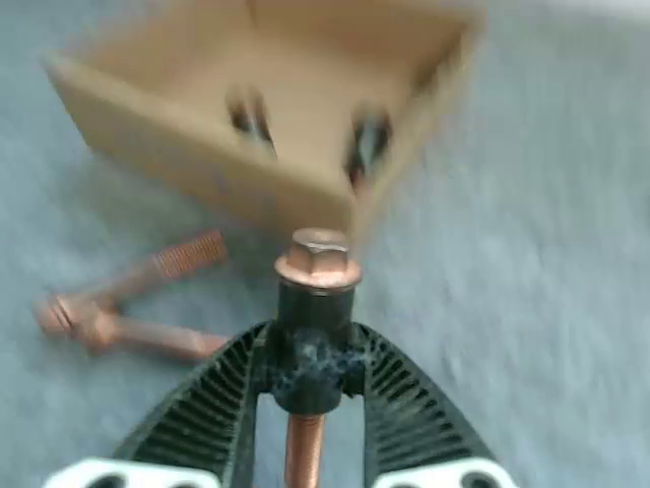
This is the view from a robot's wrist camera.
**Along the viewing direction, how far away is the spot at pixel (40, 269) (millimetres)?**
193 millimetres

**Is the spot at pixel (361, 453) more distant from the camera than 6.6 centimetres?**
yes

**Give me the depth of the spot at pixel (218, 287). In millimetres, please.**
190 millimetres

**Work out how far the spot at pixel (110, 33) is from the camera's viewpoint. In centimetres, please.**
21.6 centimetres

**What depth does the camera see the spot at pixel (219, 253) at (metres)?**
0.199 metres

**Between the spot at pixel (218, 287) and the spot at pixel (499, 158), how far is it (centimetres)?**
15.4 centimetres

